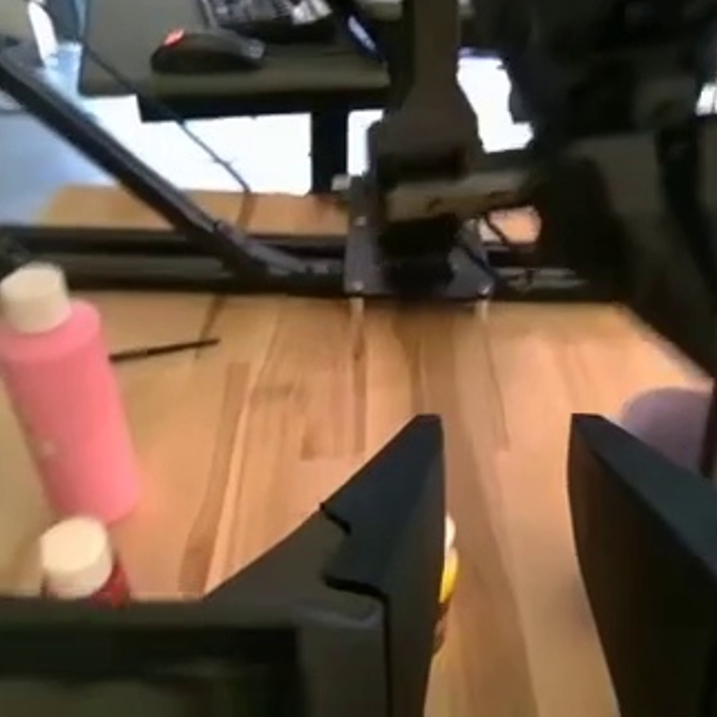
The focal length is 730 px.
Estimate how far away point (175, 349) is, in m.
0.544
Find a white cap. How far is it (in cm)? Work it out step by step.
Pixel: (34, 293)
Endpoints: (26, 267), (43, 332)
Apparent size = √((43 − 26)² + (332 − 267)²) = 67 px
True size ≈ 3.2 cm
Depth = focal length × true size / apparent size = 730 × 3.2 / 67 = 34.9 cm
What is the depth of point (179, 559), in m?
0.407
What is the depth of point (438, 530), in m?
0.086
